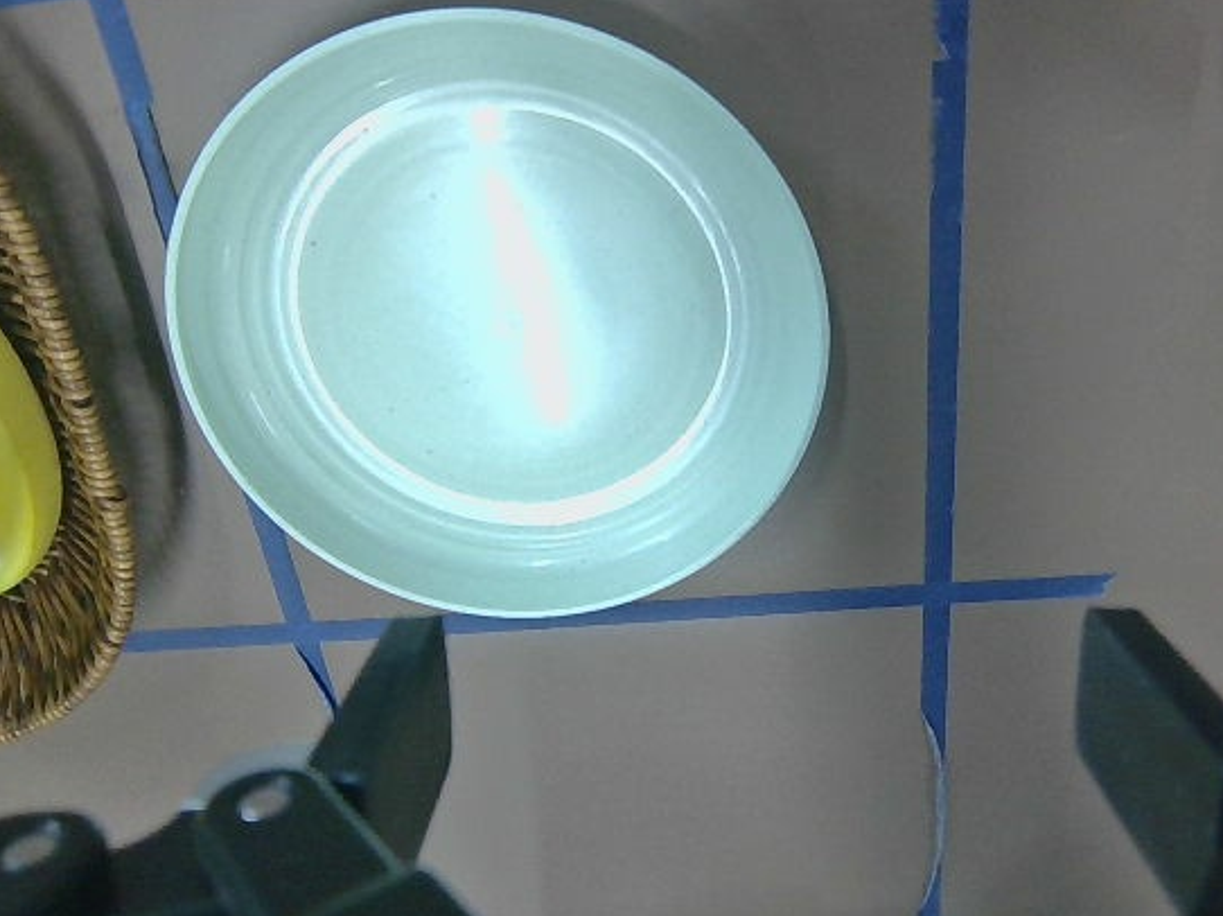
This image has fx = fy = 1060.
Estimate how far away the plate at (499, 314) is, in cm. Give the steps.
True size ≈ 19.5 cm
Edge pixels: (168, 312), (824, 312)
Size in the image = 824 - 168 = 656 px
Depth = focal length × true size / size in the image = 1060 × 19.5 / 656 = 31.5 cm
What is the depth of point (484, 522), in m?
0.362
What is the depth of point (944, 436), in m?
0.355
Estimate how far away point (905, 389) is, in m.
0.348
